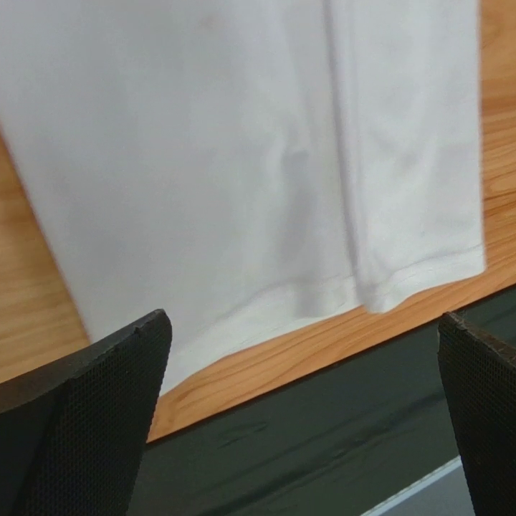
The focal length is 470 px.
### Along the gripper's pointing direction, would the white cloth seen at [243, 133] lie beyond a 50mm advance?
Yes.

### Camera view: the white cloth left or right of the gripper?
left

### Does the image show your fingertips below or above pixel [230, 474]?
Above.

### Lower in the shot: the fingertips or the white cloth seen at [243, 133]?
The fingertips.

